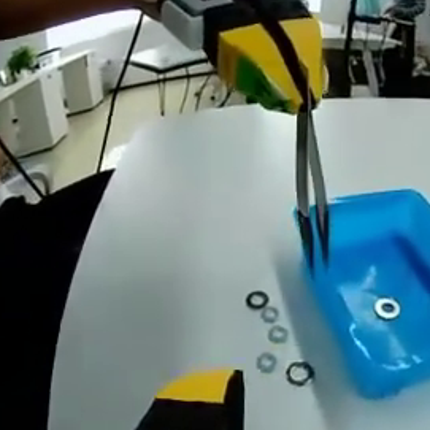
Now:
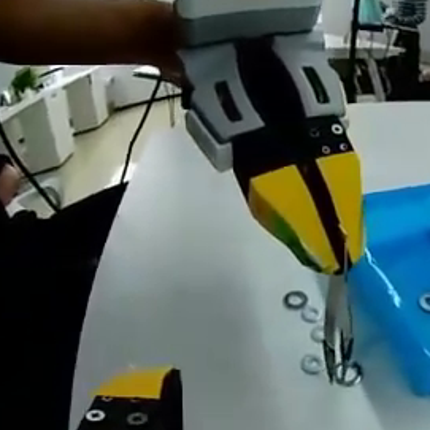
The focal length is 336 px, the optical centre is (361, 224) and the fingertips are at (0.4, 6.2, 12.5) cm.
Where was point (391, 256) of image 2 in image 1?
[351, 260]
